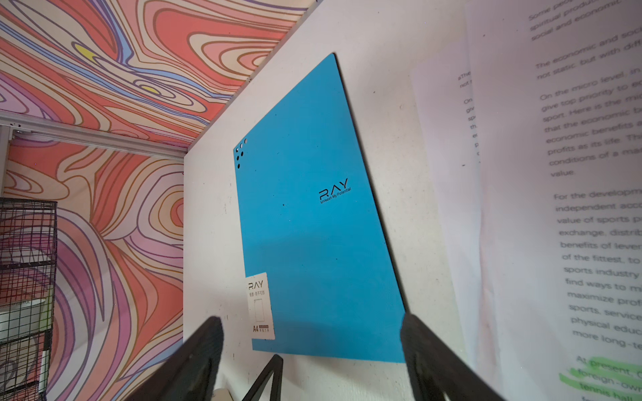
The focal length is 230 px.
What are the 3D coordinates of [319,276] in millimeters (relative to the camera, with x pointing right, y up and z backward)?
(11, -81, -256)

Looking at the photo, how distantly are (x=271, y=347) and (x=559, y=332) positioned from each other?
28.7 cm

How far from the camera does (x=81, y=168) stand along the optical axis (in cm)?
60.3

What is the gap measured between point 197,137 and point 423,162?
66.4 centimetres

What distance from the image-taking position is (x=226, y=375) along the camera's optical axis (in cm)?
42.8

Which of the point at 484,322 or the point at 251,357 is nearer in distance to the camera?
the point at 484,322

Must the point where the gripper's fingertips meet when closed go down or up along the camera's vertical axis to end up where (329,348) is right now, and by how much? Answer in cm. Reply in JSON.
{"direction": "down", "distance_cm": 9.7}

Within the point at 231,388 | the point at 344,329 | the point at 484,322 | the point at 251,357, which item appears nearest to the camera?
the point at 484,322

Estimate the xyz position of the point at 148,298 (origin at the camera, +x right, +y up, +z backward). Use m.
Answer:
(-0.466, -0.267, -0.652)

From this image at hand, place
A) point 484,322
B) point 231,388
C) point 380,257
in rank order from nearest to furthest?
point 484,322
point 380,257
point 231,388

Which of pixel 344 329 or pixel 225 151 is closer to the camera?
pixel 344 329

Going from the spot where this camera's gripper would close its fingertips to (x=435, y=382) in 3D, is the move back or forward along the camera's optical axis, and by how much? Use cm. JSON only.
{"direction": "back", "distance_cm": 2.3}

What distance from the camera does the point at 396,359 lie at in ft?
0.631

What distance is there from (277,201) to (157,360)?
0.661 metres

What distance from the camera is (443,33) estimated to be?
0.594 feet

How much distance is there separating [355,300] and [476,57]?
0.699 ft

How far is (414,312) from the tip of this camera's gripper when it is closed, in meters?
0.132

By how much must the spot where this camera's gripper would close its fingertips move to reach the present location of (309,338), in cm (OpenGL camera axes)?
(0.1, -9.8, -16.5)

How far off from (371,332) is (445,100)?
0.198m

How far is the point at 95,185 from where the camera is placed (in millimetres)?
616

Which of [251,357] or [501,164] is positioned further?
[251,357]

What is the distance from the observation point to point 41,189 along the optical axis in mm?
550

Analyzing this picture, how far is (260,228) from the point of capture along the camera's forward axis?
1.112ft

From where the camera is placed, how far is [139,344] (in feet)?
2.046

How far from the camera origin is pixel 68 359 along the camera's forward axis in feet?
1.754

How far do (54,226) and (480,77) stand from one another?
788 mm

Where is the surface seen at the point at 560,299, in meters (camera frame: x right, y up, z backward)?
(0.143, -0.053, -0.128)
